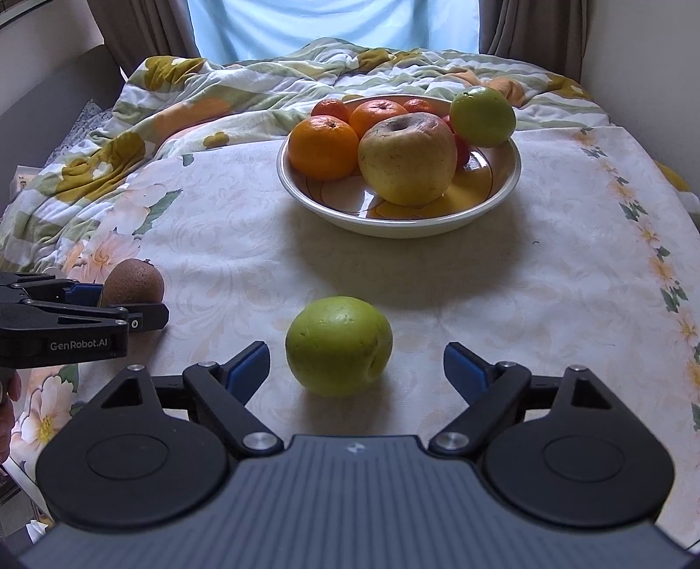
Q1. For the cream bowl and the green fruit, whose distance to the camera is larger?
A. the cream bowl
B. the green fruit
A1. A

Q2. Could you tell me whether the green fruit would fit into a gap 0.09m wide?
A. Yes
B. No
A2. A

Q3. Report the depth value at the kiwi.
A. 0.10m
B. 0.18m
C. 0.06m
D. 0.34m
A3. B

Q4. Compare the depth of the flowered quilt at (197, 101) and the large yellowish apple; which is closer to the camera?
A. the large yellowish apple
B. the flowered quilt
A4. A

